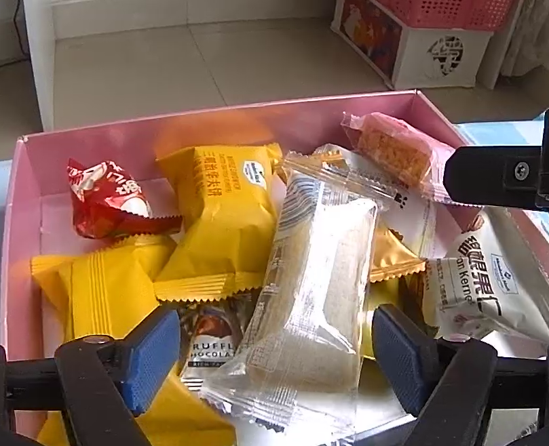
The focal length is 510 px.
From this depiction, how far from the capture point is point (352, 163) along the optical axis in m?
0.293

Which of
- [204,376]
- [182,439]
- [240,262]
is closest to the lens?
[182,439]

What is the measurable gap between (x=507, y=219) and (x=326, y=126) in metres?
0.136

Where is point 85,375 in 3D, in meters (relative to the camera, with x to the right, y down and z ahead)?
(-0.034, 0.028, 0.085)

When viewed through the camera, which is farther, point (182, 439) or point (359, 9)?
point (359, 9)

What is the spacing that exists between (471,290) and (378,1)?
3.151 feet

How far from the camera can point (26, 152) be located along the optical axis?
0.254 metres

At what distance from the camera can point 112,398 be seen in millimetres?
78

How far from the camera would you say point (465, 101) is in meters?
1.046

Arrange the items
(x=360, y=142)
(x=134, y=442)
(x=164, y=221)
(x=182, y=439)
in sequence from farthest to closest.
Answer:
(x=360, y=142), (x=164, y=221), (x=182, y=439), (x=134, y=442)

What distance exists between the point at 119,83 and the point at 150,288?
85.2 cm

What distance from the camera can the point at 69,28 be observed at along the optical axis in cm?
104.9

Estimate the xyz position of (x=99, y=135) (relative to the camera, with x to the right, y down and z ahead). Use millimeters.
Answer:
(-97, -47, 266)

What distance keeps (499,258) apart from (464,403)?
150 millimetres

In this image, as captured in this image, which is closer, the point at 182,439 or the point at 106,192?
the point at 182,439

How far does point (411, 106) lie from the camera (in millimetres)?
321

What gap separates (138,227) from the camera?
0.234m

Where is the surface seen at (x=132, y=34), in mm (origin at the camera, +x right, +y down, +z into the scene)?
(-336, -441, 1103)

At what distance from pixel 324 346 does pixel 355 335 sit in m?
0.014

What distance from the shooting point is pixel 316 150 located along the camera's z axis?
31.9 centimetres

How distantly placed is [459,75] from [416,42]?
16.7 cm

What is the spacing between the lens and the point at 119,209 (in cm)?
22.9

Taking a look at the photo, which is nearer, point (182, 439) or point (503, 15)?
point (182, 439)
